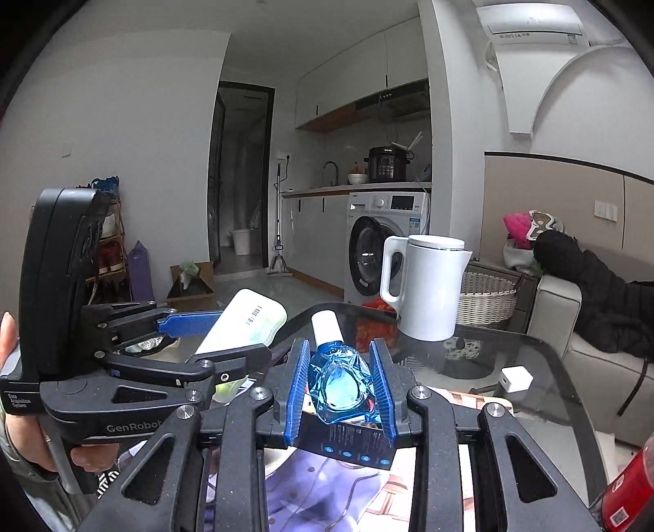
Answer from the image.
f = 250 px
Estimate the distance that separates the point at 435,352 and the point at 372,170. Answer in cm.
139 centimetres
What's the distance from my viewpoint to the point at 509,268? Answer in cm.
109 centimetres
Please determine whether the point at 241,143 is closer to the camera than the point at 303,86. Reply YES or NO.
NO
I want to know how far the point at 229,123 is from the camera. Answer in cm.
253 centimetres
